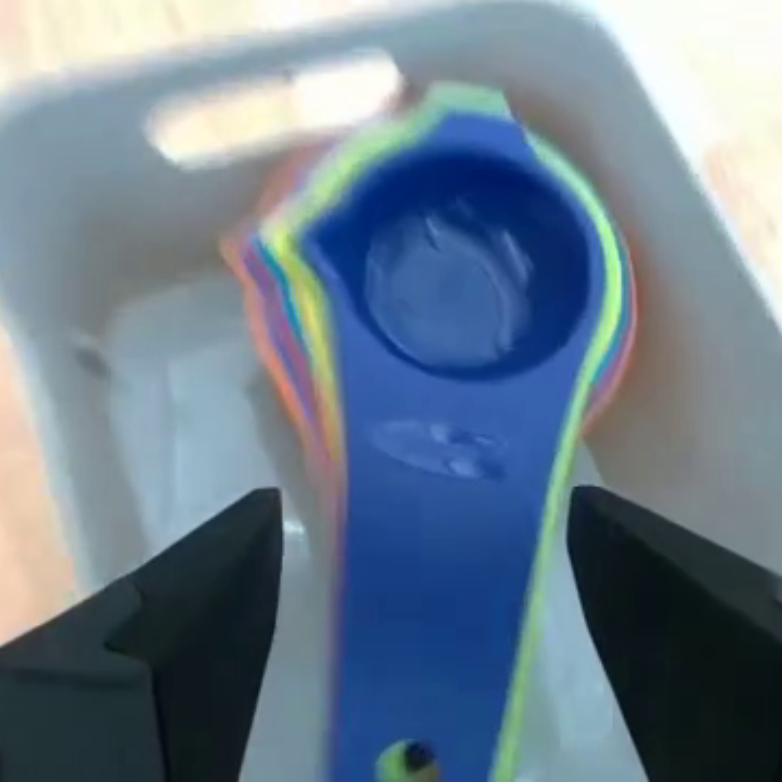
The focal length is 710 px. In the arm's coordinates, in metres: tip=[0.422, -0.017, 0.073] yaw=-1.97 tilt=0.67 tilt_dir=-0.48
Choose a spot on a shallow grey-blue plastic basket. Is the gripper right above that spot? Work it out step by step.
Shallow grey-blue plastic basket: pixel (51, 153)
Spot straight below the gripper: (419, 520)
Gap right in the image ~ -0.068 m
Gap up in the image ~ 0.068 m
Image right, in the arm's axes = (cos(yaw), sin(yaw)) = (cos(-1.97), sin(-1.97)) = (-0.389, -0.921)
Image up, in the arm's axes = (-sin(yaw), cos(yaw)) = (0.921, -0.389)
Move = gap right * image right + gap up * image up = -0.068 * (-0.389, -0.921) + 0.068 * (0.921, -0.389) = (0.089, 0.036) m
Target = tip + move = (0.422, -0.017) + (0.089, 0.036) = (0.511, 0.019) m
Length of the move = sqrt(0.089**2 + 0.036**2) = 0.096 m
Lined up (within 0.02 m)? 0.096 >= 0.02, so no
